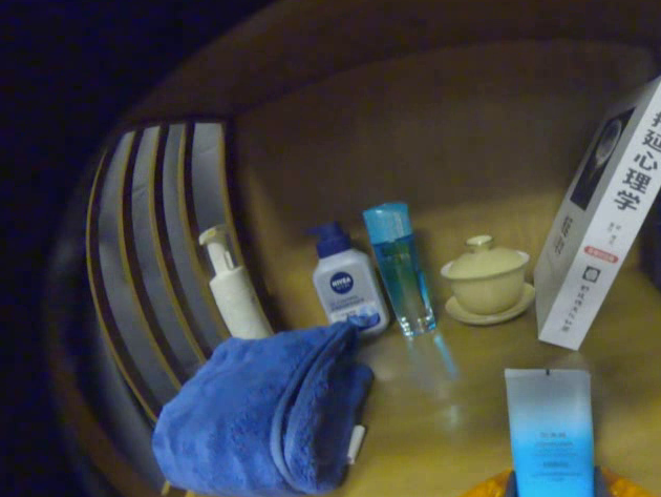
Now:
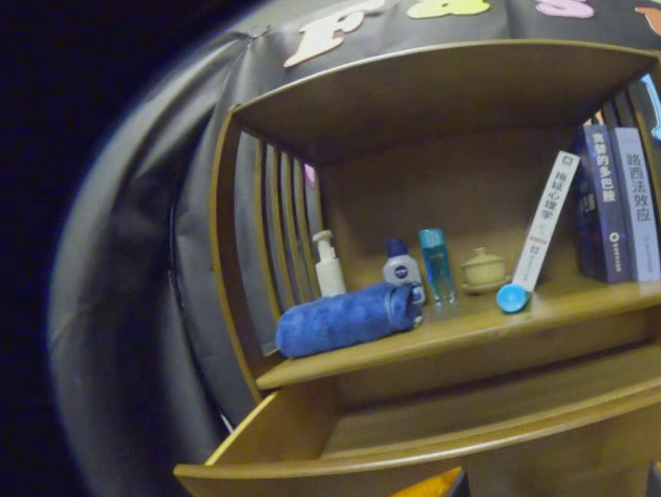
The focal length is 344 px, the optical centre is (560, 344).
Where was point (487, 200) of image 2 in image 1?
[498, 142]
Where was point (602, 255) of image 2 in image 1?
out of view
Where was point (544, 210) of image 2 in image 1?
[621, 191]
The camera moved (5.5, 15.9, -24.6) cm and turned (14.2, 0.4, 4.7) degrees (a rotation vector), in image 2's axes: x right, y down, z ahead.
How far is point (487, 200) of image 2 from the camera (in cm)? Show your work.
Same point in image 1: (498, 142)
Lens distortion: too large to triangulate
Estimated depth ~ 59.4 cm
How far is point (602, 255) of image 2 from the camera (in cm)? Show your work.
Same point in image 1: out of view, so can't triangulate
Estimated depth ~ 47.2 cm
